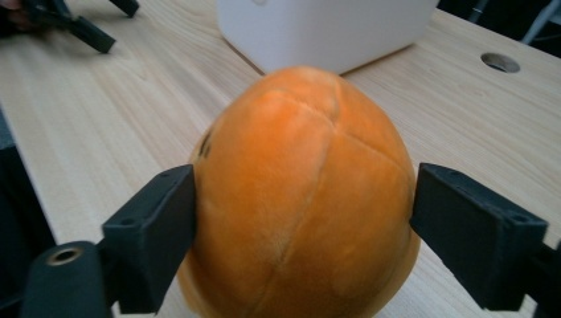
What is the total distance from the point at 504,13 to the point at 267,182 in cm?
221.0

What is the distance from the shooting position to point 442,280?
19.4cm

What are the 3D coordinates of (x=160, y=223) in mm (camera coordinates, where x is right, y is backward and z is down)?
(-28, -68, 15)

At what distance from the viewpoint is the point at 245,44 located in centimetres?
32.6

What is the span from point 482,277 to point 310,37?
24.5 cm

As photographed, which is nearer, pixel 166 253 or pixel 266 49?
pixel 166 253

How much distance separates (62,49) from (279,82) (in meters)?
0.370

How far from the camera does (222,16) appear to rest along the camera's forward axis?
33.7 centimetres

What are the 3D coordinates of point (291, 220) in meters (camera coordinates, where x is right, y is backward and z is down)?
(0.003, -0.078, 0.017)

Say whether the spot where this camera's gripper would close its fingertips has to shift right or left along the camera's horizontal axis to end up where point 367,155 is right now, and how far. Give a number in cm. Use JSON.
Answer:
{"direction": "right", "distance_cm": 1.7}

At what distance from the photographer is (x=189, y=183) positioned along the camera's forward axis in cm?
8.7

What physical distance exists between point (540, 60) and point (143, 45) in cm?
53.0

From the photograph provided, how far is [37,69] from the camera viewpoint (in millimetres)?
310

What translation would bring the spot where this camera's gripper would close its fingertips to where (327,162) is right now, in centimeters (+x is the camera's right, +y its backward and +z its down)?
(0.4, 3.2, -0.6)

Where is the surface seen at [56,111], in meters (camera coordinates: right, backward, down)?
(-0.212, -0.270, -0.044)

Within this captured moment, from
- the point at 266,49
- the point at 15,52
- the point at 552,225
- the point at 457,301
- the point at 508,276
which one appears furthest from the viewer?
the point at 15,52

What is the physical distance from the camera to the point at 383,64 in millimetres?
362

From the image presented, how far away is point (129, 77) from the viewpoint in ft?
1.027

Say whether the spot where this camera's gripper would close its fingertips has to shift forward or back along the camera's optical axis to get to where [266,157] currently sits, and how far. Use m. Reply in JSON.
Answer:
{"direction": "back", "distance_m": 0.030}

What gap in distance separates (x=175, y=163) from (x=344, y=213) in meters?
0.192

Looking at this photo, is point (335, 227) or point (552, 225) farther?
point (552, 225)

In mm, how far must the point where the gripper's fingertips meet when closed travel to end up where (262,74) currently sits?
242

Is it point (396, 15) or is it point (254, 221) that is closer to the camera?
point (254, 221)

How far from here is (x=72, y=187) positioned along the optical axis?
220mm

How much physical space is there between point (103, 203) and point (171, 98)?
0.413ft

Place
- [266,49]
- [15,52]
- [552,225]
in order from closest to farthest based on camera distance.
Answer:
1. [552,225]
2. [266,49]
3. [15,52]

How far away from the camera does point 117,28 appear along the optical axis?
37.8cm
